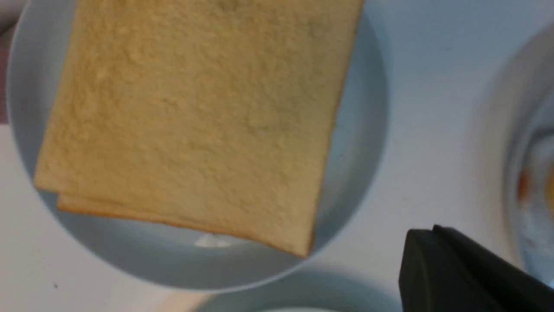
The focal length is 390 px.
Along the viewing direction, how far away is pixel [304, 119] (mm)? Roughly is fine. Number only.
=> 192
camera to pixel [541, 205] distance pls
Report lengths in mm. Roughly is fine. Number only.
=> 211
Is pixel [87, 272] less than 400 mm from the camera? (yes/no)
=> yes
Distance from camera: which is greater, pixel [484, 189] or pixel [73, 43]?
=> pixel [484, 189]
